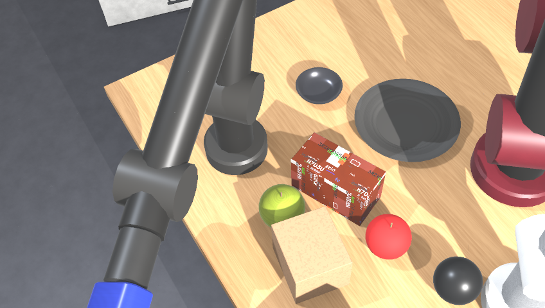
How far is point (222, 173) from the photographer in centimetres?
103.2

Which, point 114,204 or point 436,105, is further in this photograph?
point 114,204

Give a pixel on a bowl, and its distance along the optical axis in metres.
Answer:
(319,85), 1.125 metres

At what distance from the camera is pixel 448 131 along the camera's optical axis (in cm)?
104.8

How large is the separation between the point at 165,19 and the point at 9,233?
1011 millimetres

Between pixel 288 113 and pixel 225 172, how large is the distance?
0.533 feet

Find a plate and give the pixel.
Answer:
(407, 120)

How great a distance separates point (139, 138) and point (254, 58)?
26.4cm

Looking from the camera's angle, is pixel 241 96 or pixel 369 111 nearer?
pixel 241 96

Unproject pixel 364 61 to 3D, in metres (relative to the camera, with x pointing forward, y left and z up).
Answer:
(1.159, -0.169, 0.170)

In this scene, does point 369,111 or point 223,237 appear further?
point 369,111

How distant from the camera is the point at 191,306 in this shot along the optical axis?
1.81 metres

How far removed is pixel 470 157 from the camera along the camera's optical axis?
1032mm

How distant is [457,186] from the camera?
1.00 metres

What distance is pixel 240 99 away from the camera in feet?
2.92

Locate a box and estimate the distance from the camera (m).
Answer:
(337, 178), 0.928 m

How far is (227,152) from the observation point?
101.3 cm

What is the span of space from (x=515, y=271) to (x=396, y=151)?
0.955 ft

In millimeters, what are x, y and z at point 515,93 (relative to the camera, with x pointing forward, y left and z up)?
(1104, -424, 106)

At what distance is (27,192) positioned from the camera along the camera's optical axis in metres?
2.04
